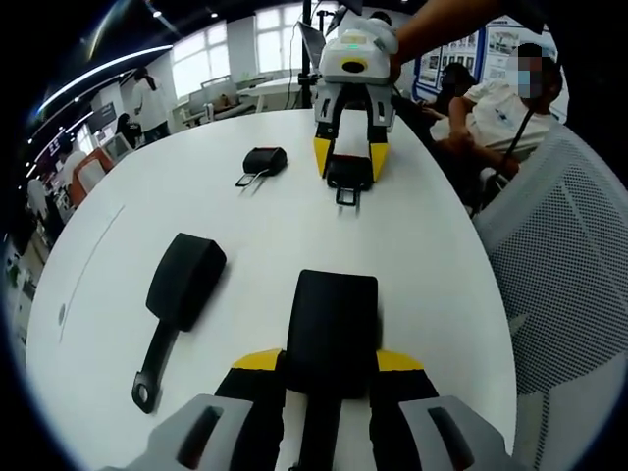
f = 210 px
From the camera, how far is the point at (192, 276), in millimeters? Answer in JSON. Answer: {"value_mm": 131}
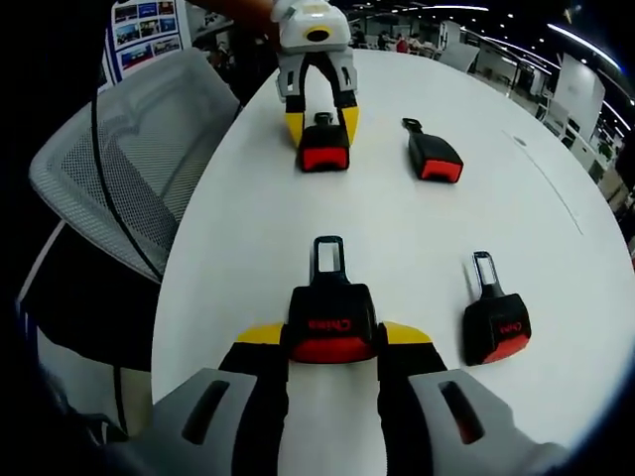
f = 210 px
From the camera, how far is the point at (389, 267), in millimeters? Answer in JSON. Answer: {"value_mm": 153}
